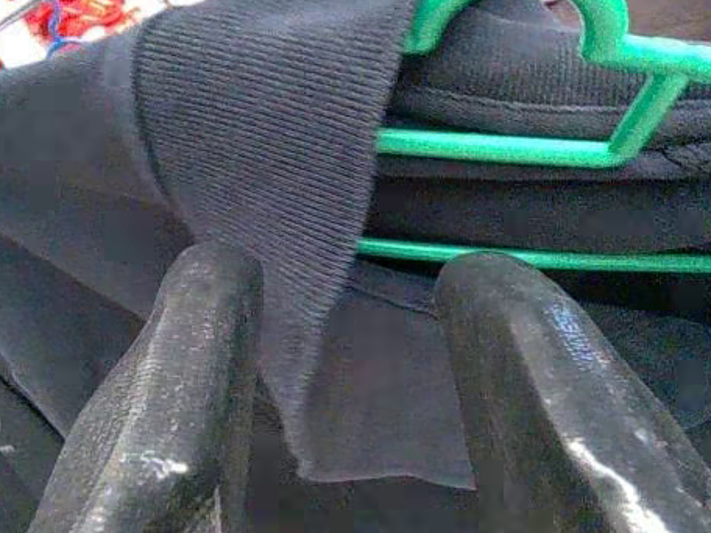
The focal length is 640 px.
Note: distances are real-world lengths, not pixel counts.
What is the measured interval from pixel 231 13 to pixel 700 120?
0.276 feet

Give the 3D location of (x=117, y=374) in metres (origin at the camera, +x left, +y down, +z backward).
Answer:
(0.025, 0.011, -0.064)

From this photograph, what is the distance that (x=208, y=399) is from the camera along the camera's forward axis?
6.1cm

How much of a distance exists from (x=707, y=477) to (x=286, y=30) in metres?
0.09

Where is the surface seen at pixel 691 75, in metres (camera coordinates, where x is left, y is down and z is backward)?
(-0.054, -0.031, -0.102)

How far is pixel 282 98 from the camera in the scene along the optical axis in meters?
0.10

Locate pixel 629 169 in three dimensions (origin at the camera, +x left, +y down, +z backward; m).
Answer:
(-0.050, -0.018, -0.117)

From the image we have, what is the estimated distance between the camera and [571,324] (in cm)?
7.5

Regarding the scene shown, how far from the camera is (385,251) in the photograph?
13.2cm

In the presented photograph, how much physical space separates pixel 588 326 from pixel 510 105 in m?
0.05

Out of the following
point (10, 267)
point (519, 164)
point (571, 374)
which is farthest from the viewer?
point (10, 267)

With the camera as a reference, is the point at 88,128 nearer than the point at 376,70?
No

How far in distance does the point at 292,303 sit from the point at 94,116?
0.06 meters

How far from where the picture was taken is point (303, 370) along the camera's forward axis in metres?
0.12

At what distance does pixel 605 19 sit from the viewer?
9.4 cm

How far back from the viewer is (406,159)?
121 mm

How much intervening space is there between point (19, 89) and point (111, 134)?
26 mm

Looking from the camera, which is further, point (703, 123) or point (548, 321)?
point (703, 123)

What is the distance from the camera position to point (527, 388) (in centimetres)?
6.8

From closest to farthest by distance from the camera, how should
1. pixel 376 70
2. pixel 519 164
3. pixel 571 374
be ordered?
pixel 571 374 → pixel 376 70 → pixel 519 164

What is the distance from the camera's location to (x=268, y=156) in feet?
0.35

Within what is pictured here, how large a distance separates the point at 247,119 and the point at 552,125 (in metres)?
0.06
